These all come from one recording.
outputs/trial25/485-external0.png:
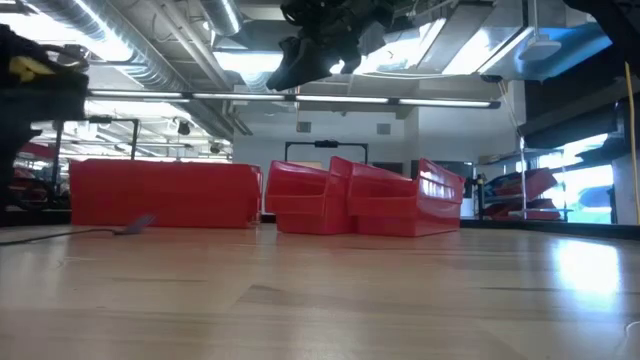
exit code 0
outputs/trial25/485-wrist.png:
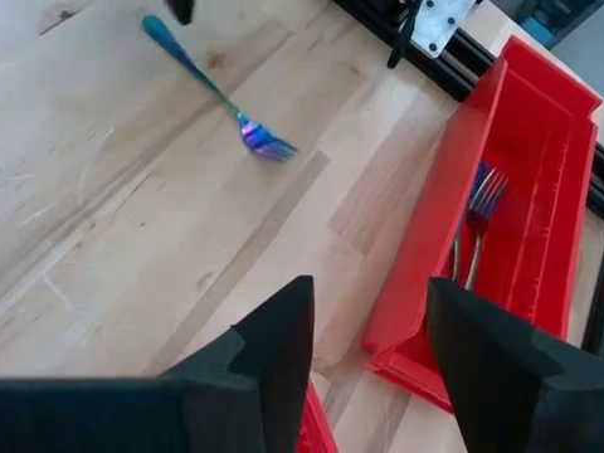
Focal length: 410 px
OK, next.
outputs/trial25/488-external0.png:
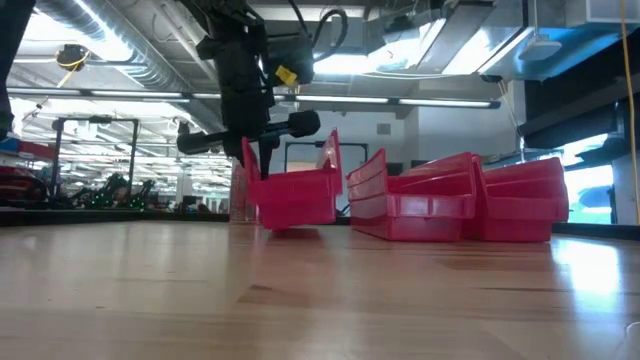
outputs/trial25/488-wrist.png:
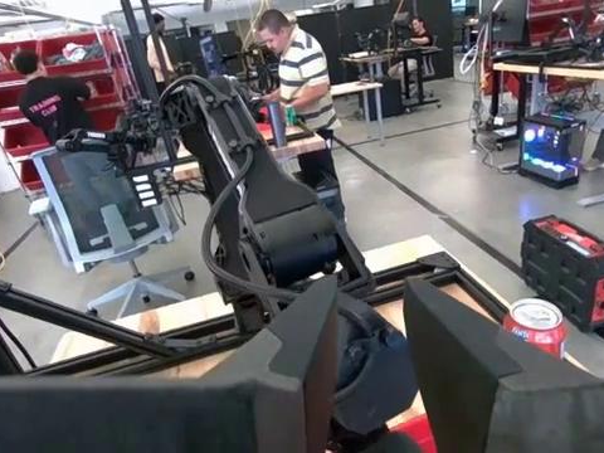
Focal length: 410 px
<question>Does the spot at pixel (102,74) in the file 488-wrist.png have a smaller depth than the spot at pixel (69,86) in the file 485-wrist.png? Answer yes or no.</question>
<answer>No.</answer>
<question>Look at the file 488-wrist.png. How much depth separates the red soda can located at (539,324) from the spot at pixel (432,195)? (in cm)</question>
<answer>About 299.2 centimetres.</answer>
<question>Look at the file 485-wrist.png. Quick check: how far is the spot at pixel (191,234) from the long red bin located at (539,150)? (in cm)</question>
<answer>About 33.7 centimetres.</answer>
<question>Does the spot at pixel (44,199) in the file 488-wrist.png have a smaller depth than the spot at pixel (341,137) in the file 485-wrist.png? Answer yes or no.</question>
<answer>No.</answer>
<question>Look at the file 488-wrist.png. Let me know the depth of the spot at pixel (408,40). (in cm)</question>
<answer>About 559.5 centimetres.</answer>
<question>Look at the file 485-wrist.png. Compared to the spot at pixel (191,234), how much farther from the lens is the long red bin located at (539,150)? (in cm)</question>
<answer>About 7.8 centimetres.</answer>
